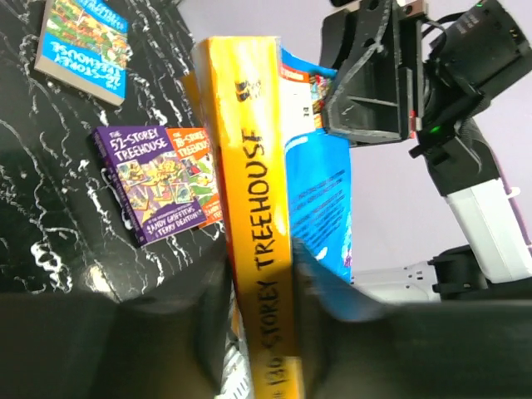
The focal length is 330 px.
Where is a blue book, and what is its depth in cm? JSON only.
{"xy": [84, 49], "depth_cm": 52.7}
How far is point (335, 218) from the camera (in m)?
0.201
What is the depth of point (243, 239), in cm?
10.3
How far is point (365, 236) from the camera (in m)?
0.830
